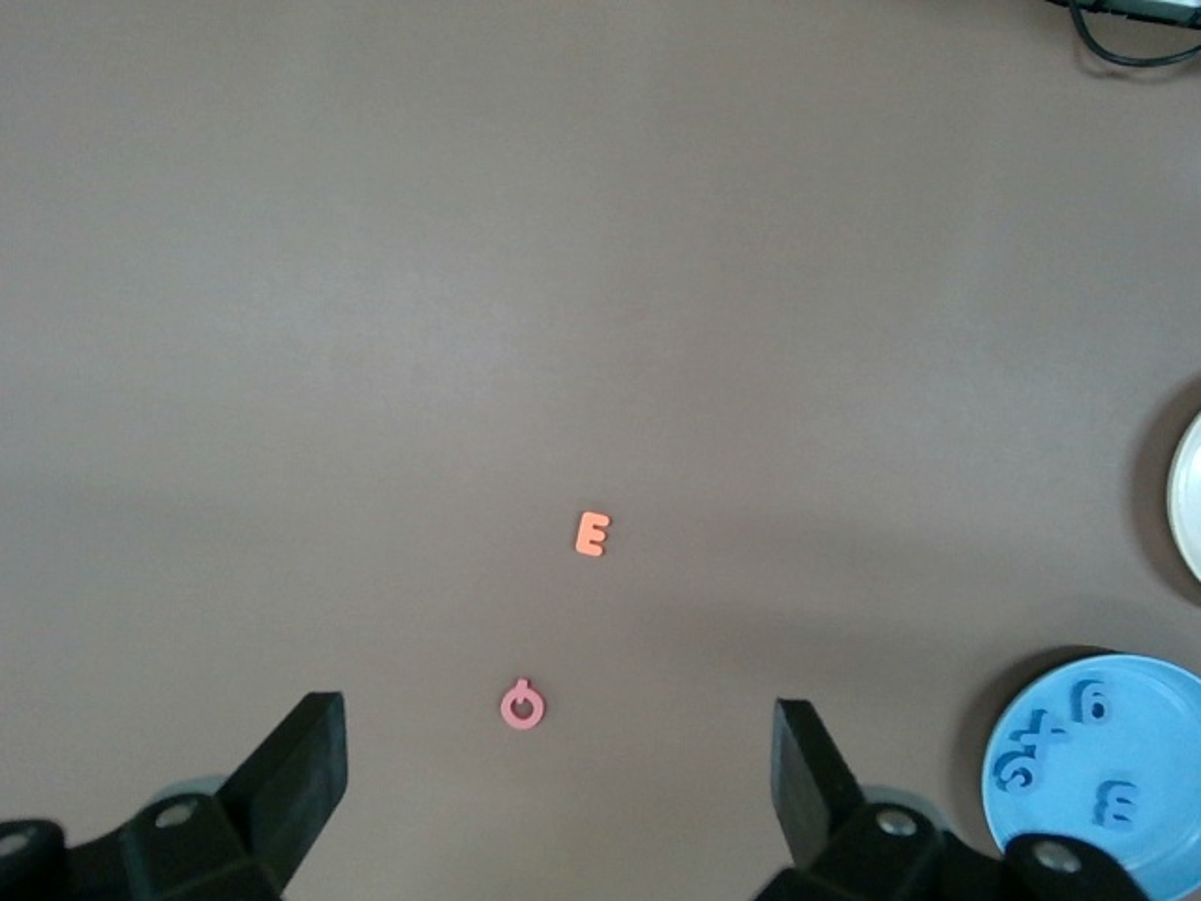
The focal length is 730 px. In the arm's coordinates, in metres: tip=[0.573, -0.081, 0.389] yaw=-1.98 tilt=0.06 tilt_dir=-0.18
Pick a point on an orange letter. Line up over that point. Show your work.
Orange letter: at (590, 539)
Where the gripper would land: (602, 527)
Gap right in the picture ≈ -0.009 m
Gap up in the picture ≈ -0.009 m
Picture right, in the arm's axes = (cos(yaw), sin(yaw)) = (cos(-1.98), sin(-1.98)) = (-0.398, -0.917)
Picture up, in the arm's axes = (-sin(yaw), cos(yaw)) = (0.917, -0.398)
Move = gap right * picture right + gap up * picture up = -0.009 * (-0.398, -0.917) + (-0.009) * (0.917, -0.398) = (-0.005, 0.012) m
Target = tip + move = (0.573, -0.081) + (-0.005, 0.012) = (0.568, -0.069) m
Length of the move = sqrt((-0.005)^2 + 0.012^2) = 0.013 m
Lined up before the move (within 0.02 m)? 0.013 < 0.02, so yes
